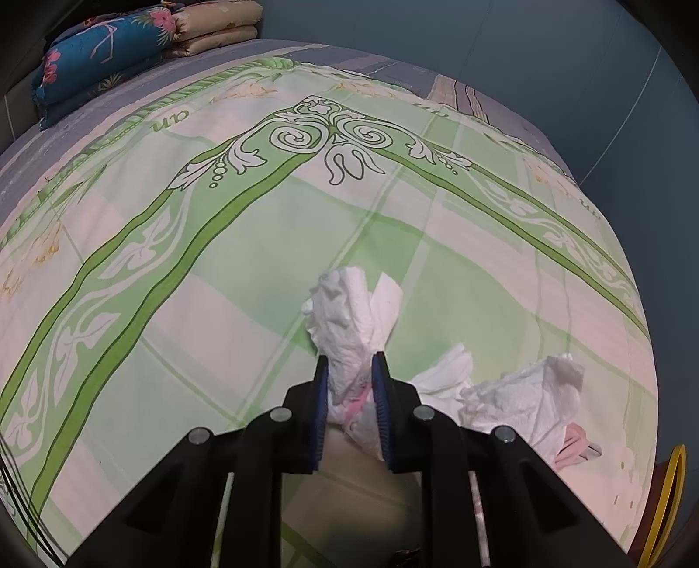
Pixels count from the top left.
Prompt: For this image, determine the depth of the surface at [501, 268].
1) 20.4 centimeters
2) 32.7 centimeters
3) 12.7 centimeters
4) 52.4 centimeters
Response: 1

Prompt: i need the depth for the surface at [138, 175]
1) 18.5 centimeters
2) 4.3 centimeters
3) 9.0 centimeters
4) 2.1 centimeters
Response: 1

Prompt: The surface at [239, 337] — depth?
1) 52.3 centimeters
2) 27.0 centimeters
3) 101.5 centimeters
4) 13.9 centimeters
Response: 4

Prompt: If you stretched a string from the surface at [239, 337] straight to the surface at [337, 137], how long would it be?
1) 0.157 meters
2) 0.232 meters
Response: 2

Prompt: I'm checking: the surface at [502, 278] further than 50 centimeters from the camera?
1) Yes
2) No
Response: 2

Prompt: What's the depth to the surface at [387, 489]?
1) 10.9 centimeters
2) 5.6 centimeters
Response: 1

